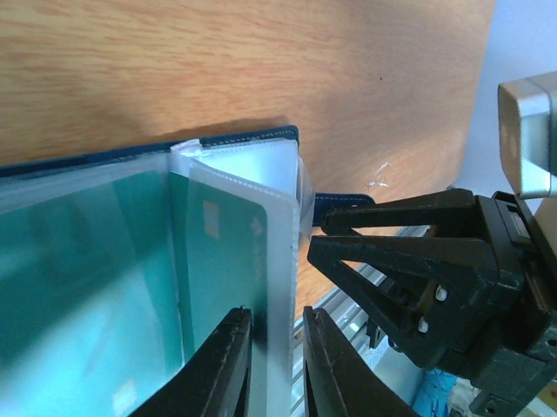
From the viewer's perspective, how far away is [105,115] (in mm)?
102

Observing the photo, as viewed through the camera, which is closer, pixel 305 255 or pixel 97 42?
pixel 97 42

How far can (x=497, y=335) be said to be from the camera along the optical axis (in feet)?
0.435

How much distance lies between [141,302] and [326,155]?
13.7 centimetres

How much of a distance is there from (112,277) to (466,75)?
503 mm

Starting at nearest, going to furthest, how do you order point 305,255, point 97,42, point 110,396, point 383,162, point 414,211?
point 97,42 → point 110,396 → point 414,211 → point 305,255 → point 383,162

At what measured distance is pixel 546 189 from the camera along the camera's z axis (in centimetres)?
12.5

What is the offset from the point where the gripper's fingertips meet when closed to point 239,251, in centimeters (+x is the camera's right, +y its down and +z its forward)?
(-1.1, -2.1, 0.4)

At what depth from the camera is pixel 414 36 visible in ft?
0.919

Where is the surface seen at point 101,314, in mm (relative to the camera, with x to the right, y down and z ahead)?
(-57, 36, 110)

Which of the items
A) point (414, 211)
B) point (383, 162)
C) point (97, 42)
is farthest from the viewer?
point (383, 162)

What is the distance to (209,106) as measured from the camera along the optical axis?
0.132 m

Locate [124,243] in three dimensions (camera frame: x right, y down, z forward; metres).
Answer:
(-0.049, 0.012, 0.111)

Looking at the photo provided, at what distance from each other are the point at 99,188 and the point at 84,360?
0.057 metres

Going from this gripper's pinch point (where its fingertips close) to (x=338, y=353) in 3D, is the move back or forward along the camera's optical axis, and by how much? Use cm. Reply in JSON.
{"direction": "back", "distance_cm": 2.8}

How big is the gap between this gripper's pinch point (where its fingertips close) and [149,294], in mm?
55

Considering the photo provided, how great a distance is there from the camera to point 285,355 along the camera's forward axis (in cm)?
9.1

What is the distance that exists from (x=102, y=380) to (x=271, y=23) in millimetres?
155

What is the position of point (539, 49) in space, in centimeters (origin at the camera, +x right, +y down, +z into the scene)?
(39.4, -23.5, 50.6)

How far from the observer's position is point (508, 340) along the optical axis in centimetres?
12.9

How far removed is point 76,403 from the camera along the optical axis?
0.110 m

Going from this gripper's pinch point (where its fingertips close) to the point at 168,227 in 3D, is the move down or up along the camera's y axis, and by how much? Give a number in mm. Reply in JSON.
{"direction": "up", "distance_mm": 26}

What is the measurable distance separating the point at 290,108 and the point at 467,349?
138mm

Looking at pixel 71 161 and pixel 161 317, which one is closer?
pixel 71 161

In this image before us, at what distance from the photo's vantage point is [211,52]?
12.7cm

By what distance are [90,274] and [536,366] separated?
6.17 inches
